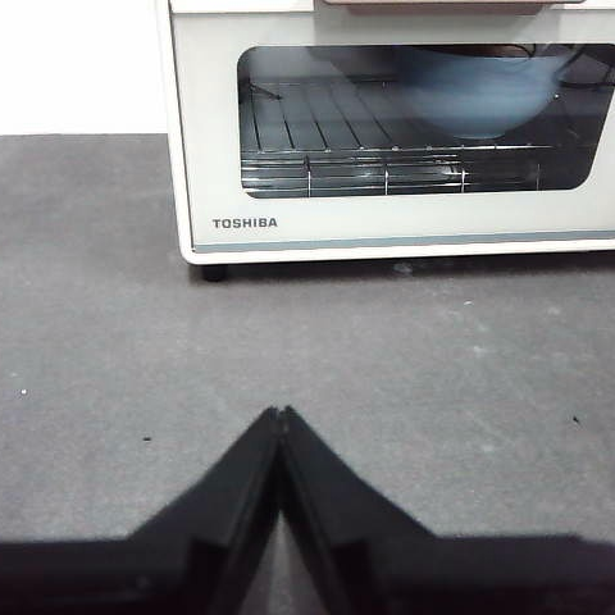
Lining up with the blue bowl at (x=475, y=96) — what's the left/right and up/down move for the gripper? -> right by 0.115 m, up by 0.067 m
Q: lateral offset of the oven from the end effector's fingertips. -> right by 0.127 m
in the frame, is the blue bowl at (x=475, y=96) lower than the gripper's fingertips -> no
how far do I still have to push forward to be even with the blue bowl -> 0.260 m
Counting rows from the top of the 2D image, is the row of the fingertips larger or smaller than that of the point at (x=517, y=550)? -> smaller
